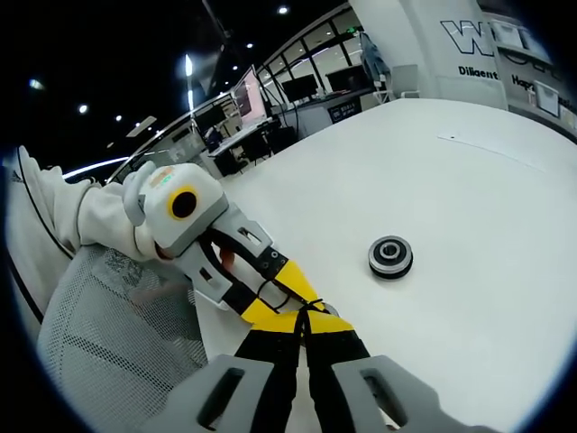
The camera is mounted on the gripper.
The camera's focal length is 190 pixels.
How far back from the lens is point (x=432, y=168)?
~9.7 in.

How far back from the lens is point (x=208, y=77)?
~23.1 in.

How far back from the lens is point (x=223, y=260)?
~7.9 in.

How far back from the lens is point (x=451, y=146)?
~10.7 in.

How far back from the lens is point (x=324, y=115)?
~74.8 in.

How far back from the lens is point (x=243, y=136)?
~24.9 in.

